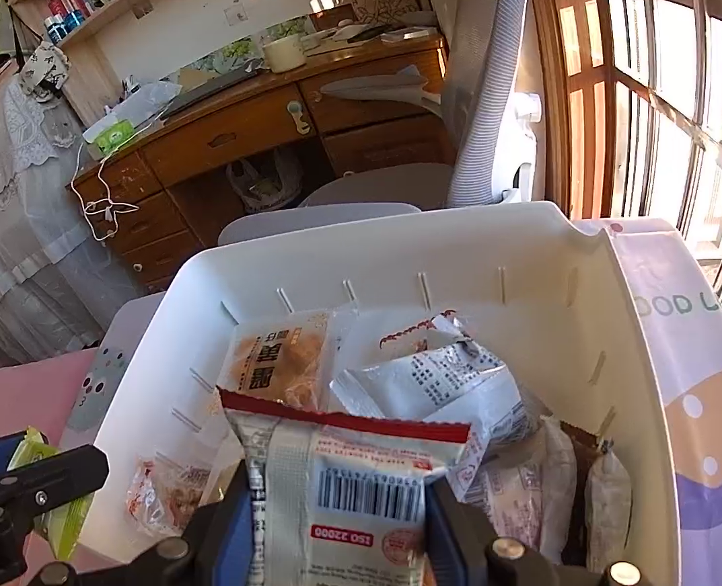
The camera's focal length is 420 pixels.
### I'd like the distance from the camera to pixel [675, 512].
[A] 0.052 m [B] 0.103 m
[B]

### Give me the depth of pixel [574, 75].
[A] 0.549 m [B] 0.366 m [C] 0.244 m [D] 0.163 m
[A]

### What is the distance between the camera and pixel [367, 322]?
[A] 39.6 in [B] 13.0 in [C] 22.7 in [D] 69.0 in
[B]

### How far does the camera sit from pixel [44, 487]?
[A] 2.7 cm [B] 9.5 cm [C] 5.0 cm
[B]

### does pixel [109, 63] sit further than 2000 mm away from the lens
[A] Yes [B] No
[B]

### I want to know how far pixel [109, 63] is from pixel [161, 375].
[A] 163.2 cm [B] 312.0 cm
[A]

